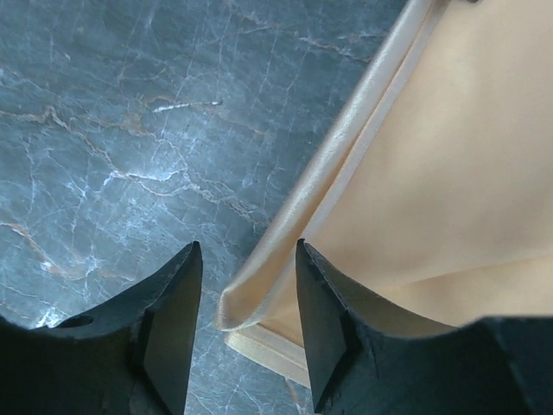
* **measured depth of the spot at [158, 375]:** 8 cm
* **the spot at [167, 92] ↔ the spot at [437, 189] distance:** 14 cm
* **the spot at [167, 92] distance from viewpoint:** 18 cm
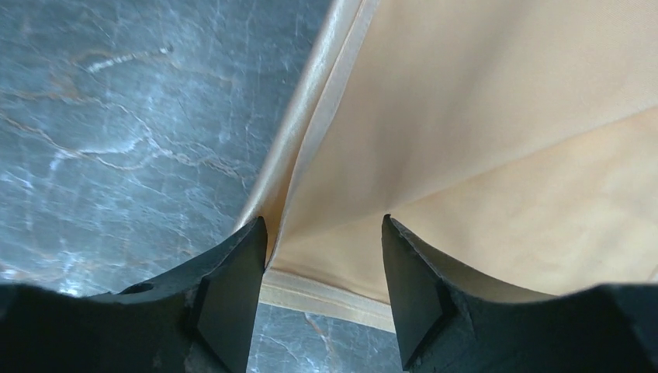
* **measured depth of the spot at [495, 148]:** 16 cm
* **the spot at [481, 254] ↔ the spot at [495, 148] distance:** 6 cm
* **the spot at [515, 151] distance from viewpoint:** 17 cm
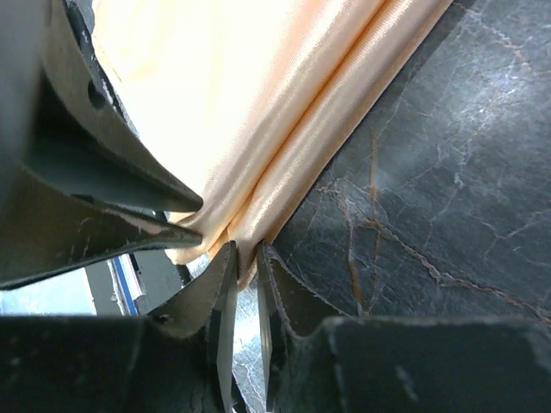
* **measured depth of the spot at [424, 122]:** 11 cm
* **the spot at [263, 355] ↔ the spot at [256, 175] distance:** 7 cm
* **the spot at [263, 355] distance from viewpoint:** 14 cm
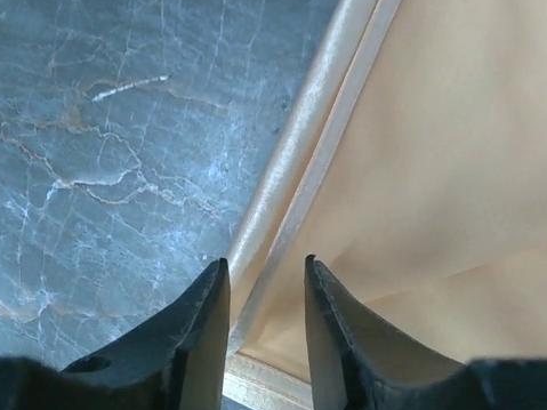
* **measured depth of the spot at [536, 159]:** 16 cm
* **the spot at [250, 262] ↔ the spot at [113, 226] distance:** 6 cm
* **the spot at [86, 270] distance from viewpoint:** 20 cm
